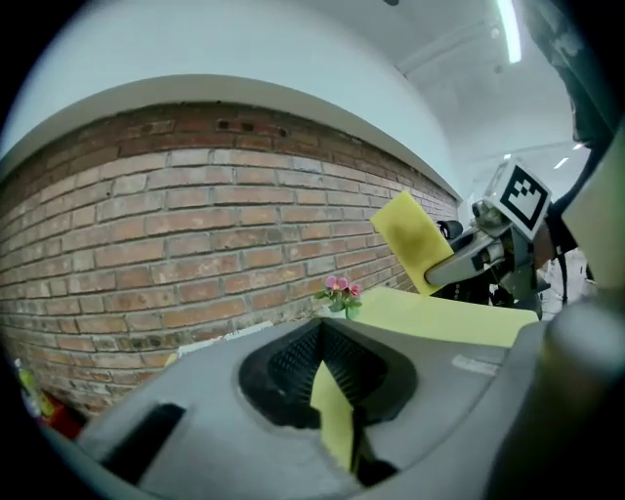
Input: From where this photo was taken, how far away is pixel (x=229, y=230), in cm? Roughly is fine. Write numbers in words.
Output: thirty-five centimetres
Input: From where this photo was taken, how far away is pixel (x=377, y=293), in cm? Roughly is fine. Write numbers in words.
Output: fifty-seven centimetres
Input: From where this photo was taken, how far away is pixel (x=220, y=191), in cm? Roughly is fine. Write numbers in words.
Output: thirty-four centimetres
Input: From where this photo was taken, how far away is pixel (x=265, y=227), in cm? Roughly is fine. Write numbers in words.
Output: forty centimetres
